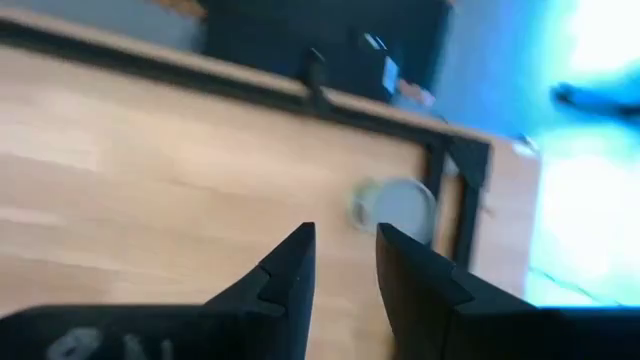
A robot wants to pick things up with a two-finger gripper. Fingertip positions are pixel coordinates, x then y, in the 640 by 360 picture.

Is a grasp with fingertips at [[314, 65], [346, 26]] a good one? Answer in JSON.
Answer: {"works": false, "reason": "finger_hits_object"}

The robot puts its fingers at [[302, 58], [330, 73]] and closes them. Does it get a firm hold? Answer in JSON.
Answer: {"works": true}

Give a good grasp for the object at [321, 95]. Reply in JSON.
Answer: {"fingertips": [[292, 111], [340, 64]]}

